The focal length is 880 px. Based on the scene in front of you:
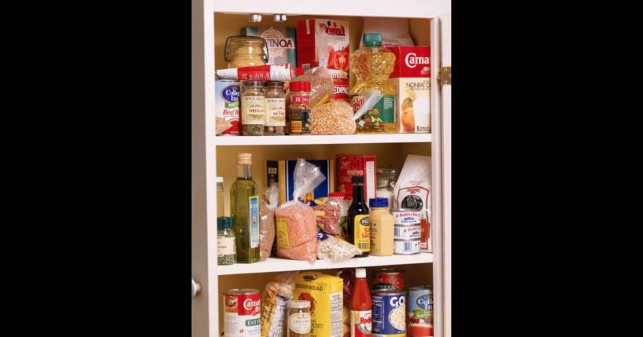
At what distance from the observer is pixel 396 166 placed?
3.29 m

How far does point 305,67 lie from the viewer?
3100 millimetres

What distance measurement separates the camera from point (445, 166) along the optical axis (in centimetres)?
301

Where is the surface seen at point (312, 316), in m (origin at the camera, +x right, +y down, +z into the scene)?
(-0.03, 0.50, 2.96)

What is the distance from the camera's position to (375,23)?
10.4ft

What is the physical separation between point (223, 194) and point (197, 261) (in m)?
0.24

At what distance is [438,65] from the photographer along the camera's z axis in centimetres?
301

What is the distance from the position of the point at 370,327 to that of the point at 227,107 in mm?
901

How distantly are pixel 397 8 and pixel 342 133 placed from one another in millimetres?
459

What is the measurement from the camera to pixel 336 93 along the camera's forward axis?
122 inches

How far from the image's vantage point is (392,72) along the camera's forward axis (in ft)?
10.0

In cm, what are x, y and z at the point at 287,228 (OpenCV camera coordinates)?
(-11, 20, 291)

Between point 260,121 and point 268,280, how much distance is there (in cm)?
71

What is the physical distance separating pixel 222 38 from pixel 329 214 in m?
0.73

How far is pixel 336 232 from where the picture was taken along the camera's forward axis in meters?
3.01

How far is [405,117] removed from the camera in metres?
3.03

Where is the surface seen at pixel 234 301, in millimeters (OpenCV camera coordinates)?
(-281, 428, 2832)

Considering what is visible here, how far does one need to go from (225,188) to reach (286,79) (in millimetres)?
509
